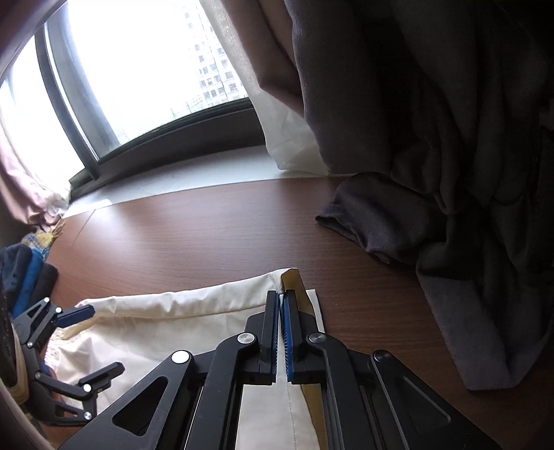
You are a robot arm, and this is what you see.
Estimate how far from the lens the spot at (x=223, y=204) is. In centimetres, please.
Approximately 30.2 centimetres
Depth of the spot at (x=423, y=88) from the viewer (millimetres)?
Approximately 83 millimetres
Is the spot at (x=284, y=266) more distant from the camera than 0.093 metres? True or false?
True
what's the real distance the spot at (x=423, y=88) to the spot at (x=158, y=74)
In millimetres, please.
Approximately 487 millimetres
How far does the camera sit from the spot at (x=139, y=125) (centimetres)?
Approximately 40.7 centimetres
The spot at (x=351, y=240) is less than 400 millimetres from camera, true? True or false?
True
